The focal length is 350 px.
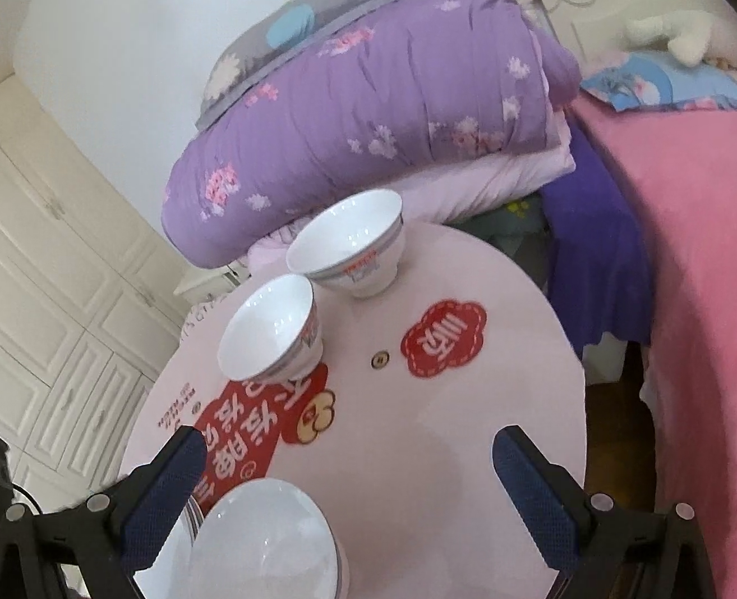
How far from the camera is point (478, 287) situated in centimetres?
28.1

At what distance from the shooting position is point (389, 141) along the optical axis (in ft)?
1.719

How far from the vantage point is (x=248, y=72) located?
0.688 m

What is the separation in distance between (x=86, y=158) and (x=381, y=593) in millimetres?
2431

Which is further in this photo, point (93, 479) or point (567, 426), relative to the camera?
point (93, 479)

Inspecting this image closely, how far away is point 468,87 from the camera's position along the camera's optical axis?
0.424 metres

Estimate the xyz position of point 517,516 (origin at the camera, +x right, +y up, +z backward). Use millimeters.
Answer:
(84, -114, -148)

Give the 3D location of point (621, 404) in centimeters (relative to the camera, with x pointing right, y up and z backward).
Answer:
(58.3, -22.2, -60.8)

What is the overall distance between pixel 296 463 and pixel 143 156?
6.057 ft

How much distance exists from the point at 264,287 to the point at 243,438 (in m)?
0.154

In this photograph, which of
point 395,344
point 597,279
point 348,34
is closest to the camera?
point 395,344

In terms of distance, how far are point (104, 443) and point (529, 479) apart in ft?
6.796

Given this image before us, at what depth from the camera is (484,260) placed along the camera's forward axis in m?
0.298

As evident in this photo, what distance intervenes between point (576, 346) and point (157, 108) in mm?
1739

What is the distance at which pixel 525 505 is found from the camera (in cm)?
7.6

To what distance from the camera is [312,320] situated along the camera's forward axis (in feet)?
0.907

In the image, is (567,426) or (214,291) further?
(214,291)

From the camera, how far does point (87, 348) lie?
1405 mm

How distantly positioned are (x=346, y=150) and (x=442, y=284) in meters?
0.352

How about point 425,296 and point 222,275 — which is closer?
point 425,296

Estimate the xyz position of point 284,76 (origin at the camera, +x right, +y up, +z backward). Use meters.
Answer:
(-0.162, 0.463, -0.591)

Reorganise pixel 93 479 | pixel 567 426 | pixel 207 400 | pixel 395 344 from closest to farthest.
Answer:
pixel 567 426 → pixel 395 344 → pixel 207 400 → pixel 93 479

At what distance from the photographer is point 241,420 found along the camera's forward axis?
323 millimetres
